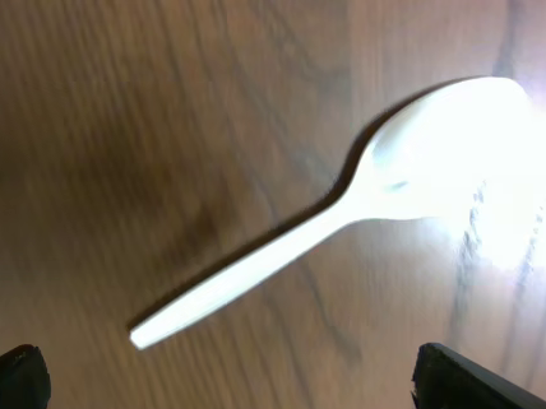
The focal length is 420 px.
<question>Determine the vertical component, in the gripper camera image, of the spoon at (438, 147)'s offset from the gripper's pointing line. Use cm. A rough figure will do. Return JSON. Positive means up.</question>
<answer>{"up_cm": 4}</answer>
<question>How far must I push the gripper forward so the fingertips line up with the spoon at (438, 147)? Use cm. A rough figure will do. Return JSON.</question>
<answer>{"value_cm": 7}</answer>
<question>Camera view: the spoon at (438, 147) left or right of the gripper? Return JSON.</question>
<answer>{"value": "right"}</answer>
